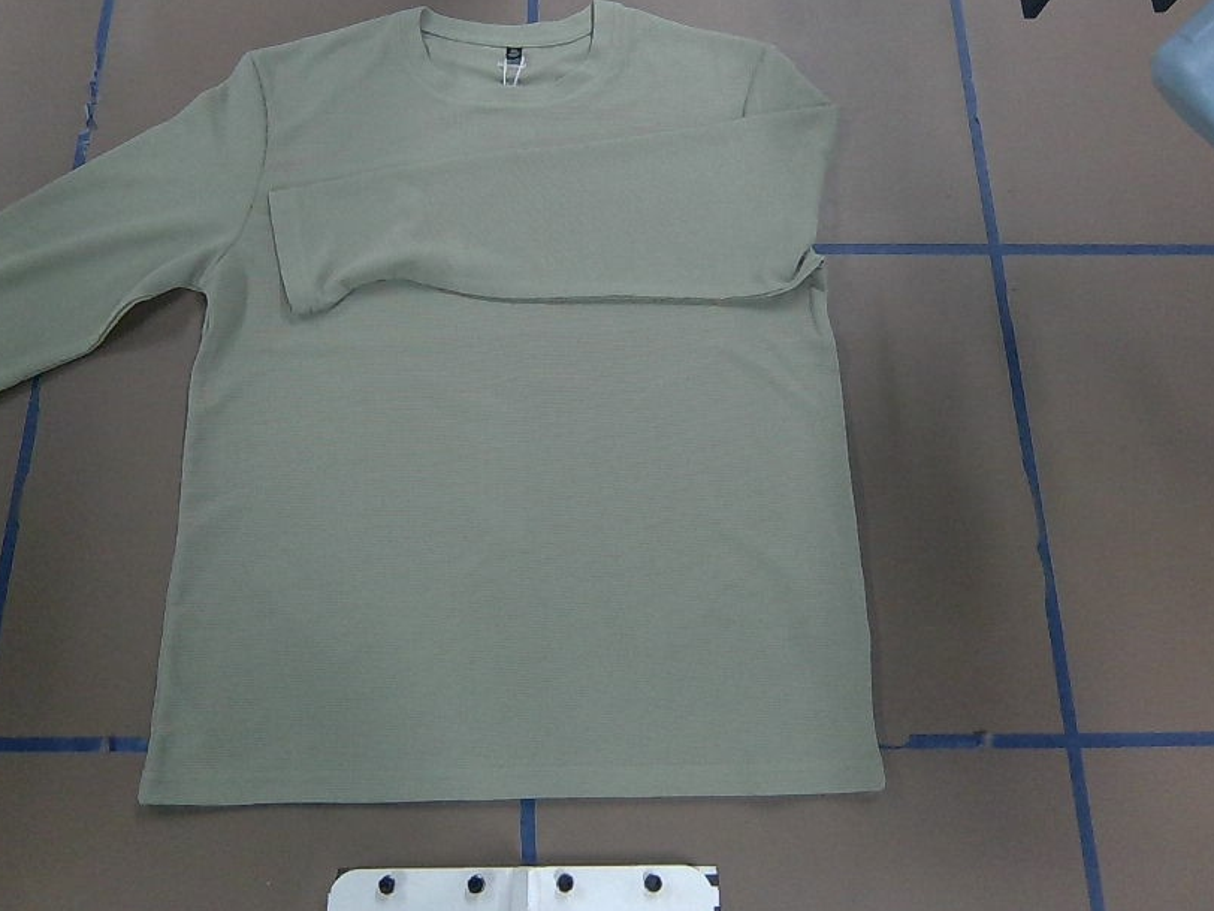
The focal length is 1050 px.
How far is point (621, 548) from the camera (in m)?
0.80
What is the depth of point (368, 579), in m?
0.79
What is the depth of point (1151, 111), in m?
0.96
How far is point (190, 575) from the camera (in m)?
0.79
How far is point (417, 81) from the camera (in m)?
0.95
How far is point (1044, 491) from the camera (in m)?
0.82
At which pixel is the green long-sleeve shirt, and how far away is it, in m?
(504, 437), 0.834 m
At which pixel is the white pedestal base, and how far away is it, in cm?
(353, 890), 70.9 cm
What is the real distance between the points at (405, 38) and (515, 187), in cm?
19.0
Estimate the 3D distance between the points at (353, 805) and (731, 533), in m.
0.34
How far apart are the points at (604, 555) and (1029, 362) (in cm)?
38.7
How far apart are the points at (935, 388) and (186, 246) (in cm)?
63.3
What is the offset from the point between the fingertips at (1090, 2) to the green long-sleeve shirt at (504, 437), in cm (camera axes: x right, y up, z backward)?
-41.0, -30.7, -11.2
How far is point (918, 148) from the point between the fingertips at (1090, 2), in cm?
22.6
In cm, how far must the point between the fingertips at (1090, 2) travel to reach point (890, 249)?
24.5
